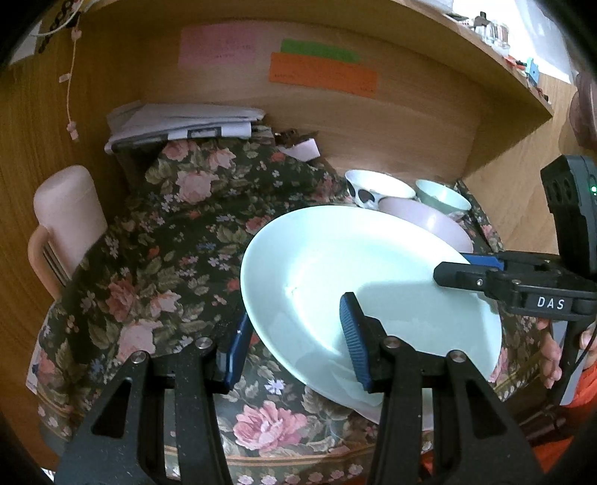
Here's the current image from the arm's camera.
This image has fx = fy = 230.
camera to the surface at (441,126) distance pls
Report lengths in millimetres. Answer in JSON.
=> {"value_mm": 415}
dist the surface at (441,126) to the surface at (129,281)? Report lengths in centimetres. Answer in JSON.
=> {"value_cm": 66.2}
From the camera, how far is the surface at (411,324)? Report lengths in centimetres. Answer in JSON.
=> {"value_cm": 13.0}
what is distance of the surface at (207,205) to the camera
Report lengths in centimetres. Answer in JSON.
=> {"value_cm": 33.5}
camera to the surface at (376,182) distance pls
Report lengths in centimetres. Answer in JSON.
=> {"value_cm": 46.9}
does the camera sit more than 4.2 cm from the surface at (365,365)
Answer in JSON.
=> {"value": true}
